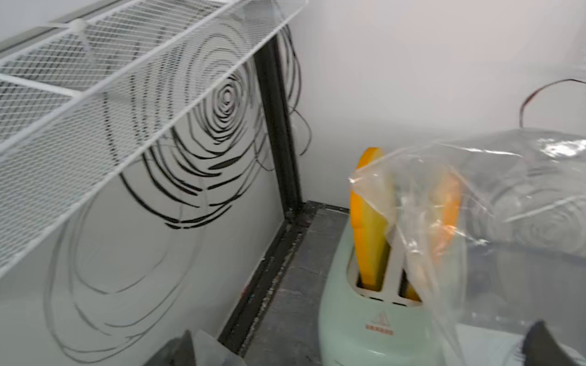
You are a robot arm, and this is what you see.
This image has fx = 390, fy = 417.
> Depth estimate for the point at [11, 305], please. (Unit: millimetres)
339 millimetres.
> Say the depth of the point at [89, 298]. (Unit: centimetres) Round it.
40 centimetres.
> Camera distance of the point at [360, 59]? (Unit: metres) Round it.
0.52 metres.
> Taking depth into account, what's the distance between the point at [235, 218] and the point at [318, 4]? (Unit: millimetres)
308 millimetres.
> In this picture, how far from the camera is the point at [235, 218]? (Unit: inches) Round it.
23 inches.
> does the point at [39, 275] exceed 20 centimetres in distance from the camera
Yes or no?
Yes.
